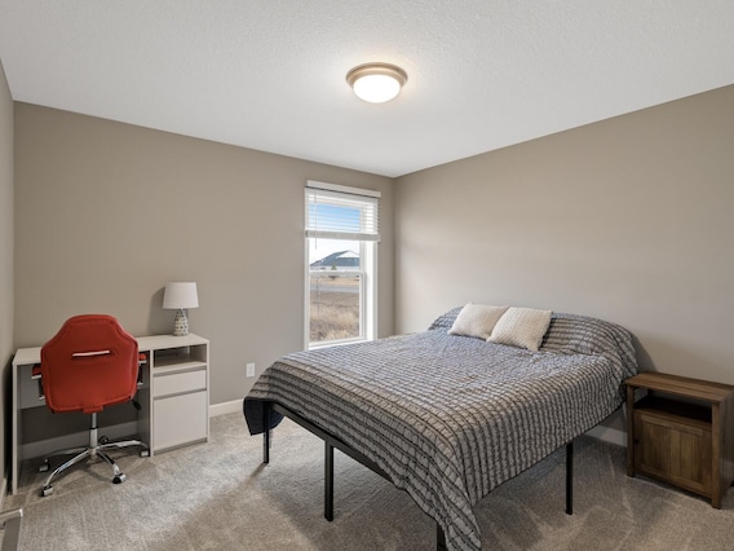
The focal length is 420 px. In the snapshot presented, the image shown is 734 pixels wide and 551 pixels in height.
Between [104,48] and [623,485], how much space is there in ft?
12.5

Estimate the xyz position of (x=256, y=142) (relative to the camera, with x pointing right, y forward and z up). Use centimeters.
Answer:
(-98, 368, 118)

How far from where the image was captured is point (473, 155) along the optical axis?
410 cm

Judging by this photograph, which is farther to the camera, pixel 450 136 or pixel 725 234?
pixel 450 136

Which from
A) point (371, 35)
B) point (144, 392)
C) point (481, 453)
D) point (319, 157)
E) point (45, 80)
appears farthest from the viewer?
point (319, 157)

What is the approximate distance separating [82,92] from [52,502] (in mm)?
2457

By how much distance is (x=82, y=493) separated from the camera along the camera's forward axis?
237 centimetres

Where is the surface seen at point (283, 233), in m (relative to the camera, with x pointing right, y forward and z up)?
(-0.82, 4.06, 0.41)

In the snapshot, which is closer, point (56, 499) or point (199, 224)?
point (56, 499)

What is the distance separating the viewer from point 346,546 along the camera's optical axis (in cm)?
195

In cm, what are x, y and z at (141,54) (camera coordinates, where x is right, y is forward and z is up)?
(-120, 220, 117)

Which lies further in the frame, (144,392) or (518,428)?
(144,392)

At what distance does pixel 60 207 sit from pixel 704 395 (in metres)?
4.29

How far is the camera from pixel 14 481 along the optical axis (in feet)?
7.72

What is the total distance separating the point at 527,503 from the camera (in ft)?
7.57

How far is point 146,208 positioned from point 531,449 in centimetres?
317

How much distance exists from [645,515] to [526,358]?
100 centimetres

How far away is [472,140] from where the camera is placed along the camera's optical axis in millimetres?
3613

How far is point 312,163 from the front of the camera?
425 centimetres

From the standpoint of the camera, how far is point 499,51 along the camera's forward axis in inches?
85.3

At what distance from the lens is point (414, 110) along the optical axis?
297cm

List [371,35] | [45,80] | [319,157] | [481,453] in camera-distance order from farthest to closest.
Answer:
[319,157], [45,80], [371,35], [481,453]

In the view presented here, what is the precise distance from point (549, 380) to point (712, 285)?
4.50 ft
